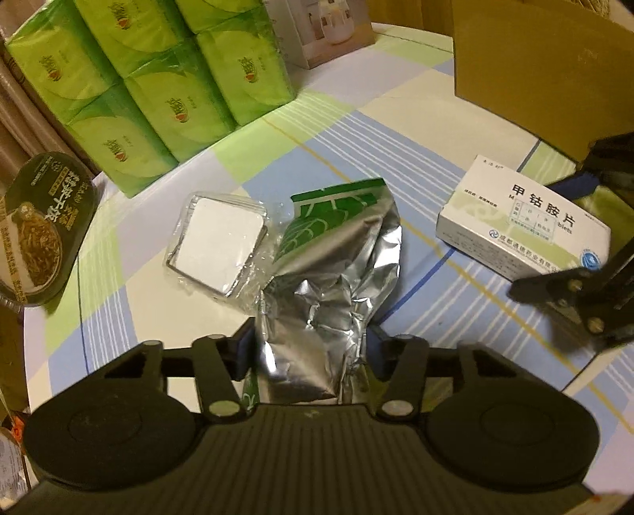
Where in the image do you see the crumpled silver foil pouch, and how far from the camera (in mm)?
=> [329, 285], 125 millimeters
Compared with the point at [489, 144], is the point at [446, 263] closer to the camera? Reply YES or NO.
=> YES
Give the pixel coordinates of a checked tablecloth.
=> [396, 131]
